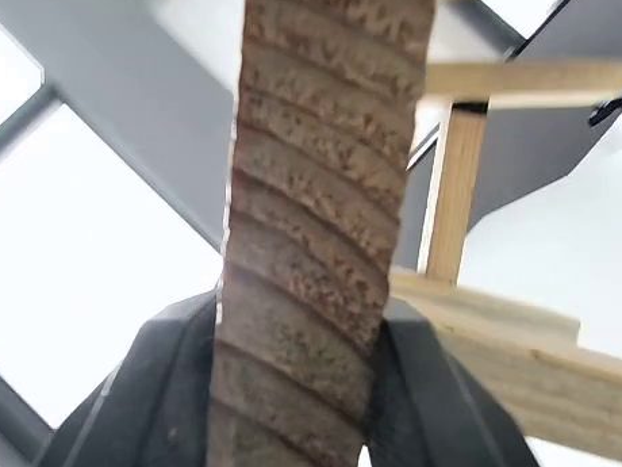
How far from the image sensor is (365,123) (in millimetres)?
75

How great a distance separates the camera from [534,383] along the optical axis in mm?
111

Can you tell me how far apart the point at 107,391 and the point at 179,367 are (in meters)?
0.01

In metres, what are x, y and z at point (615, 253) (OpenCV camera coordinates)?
(0.297, 0.021, 0.411)

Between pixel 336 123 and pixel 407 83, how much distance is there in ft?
0.05

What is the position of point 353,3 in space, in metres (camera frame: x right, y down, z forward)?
(0.007, -0.039, 0.075)

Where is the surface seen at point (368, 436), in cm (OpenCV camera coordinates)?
(1.0, 3.7, 7.1)

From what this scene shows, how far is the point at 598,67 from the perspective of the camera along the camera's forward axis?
0.19 m

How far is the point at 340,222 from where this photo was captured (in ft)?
0.24

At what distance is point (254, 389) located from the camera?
69 millimetres

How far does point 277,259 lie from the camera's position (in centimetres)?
7.1

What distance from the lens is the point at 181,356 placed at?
6.5 centimetres

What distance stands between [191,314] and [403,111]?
0.174ft

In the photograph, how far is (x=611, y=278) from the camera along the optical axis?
383 millimetres

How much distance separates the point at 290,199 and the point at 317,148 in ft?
0.03

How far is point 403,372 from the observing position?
6.3cm

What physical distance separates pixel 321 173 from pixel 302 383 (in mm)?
37
